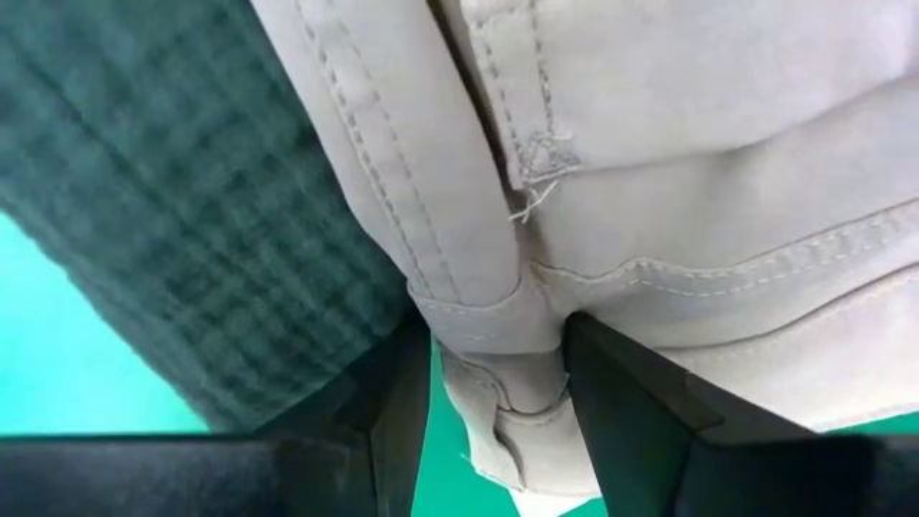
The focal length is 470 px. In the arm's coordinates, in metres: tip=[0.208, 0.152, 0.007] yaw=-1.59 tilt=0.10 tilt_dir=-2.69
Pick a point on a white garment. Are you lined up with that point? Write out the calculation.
White garment: at (704, 121)
Going straight down, the gripper lands at: (502, 337)
Gap right in the image ~ 0.029 m
Gap up in the image ~ 0.052 m
Image right, in the arm's axes = (cos(yaw), sin(yaw)) = (cos(-1.59), sin(-1.59)) = (-0.019, -1.000)
Image up, in the arm's axes = (-sin(yaw), cos(yaw)) = (1.000, -0.019)
Move = gap right * image right + gap up * image up = 0.029 * (-0.019, -1.000) + 0.052 * (1.000, -0.019) = (0.051, -0.030) m
Target = tip + move = (0.208, 0.152) + (0.051, -0.030) = (0.259, 0.122) m
Distance to move = sqrt(0.051**2 + (-0.030)**2) = 0.059 m
Lined up (within 0.02 m)? 0.059 >= 0.02, so no
